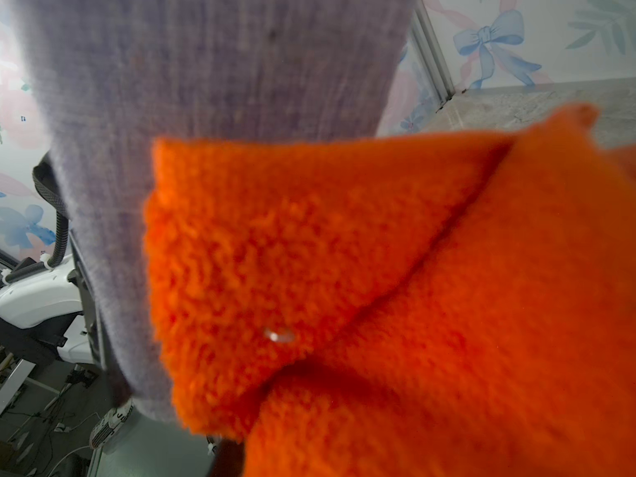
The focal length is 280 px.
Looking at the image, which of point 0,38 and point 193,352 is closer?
point 193,352

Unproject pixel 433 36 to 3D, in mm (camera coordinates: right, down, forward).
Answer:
(266, -448, 719)

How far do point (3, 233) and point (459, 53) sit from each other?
1.086m

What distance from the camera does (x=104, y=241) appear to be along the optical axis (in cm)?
5.3

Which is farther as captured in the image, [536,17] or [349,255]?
[536,17]

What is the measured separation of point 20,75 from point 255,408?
702 mm

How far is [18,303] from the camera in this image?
27.0 cm

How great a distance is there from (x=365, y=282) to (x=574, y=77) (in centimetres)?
73.8

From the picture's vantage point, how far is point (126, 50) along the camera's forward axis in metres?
0.040

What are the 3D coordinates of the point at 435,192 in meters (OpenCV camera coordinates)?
(0.021, -0.008, 0.056)

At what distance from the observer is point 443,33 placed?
701 millimetres

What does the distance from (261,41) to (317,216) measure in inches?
1.10

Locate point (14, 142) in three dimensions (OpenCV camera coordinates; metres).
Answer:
(-0.586, -0.174, 0.443)

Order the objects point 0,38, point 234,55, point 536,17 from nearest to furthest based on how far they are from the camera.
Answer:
1. point 234,55
2. point 0,38
3. point 536,17

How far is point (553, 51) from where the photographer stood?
0.583 m

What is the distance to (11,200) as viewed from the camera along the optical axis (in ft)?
1.553

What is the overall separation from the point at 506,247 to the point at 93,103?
2.98 inches

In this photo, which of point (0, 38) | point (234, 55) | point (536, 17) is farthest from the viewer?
point (536, 17)

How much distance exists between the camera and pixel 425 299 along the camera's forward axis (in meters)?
0.056

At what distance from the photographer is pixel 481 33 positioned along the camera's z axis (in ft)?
2.119

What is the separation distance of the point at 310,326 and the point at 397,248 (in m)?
0.022

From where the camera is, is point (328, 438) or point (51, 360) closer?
point (328, 438)

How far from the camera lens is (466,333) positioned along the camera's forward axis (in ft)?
0.179
